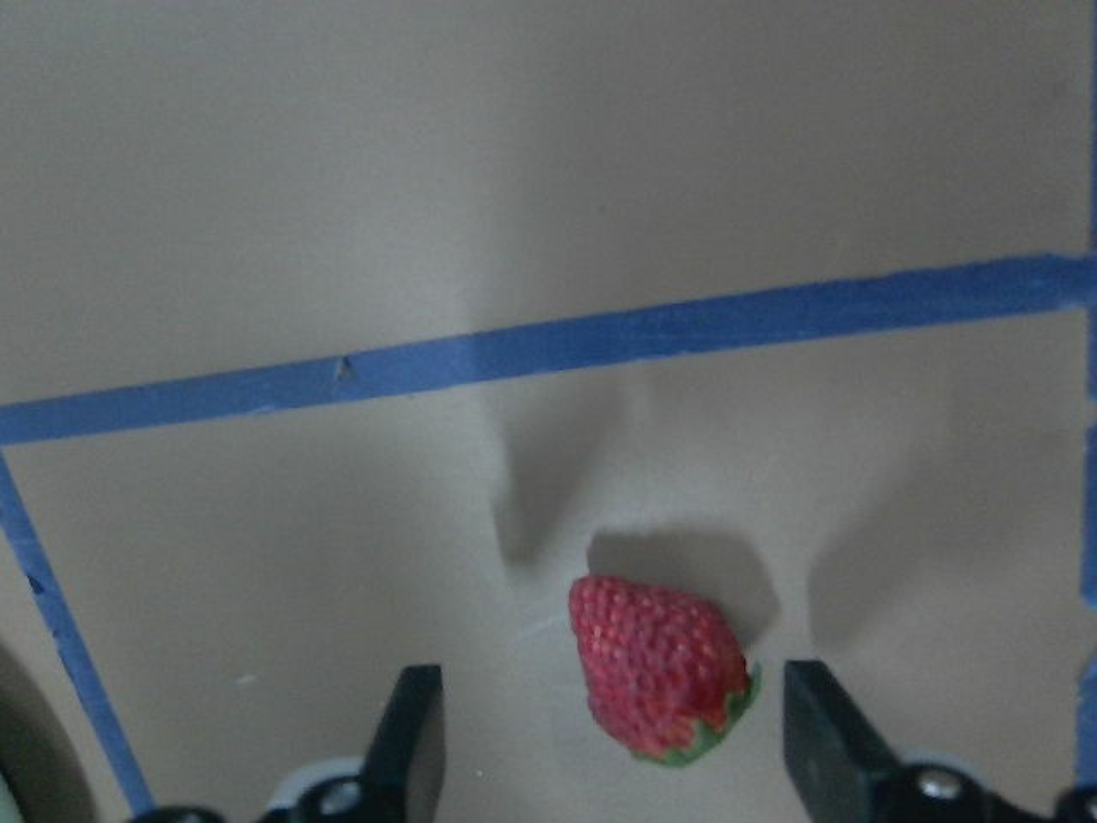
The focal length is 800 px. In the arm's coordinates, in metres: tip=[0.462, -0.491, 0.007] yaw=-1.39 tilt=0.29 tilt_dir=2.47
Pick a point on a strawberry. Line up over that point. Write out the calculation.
Strawberry: at (672, 686)
Where the gripper would land: (611, 700)
Error right in the image ~ 0.014 m
Error up in the image ~ 0.013 m
Image right, in the arm's axes = (cos(yaw), sin(yaw)) = (cos(-1.39), sin(-1.39)) = (0.180, -0.984)
Image up, in the arm's axes = (-sin(yaw), cos(yaw)) = (0.984, 0.180)
Move = error right * image right + error up * image up = 0.014 * (0.180, -0.984) + 0.013 * (0.984, 0.180) = (0.015, -0.011) m
Goal = tip + move = (0.462, -0.491) + (0.015, -0.011) = (0.477, -0.502) m
Length of the move = sqrt(0.015**2 + (-0.011)**2) = 0.019 m
Lined up before moving (within 0.02 m)? 0.019 < 0.02, so yes
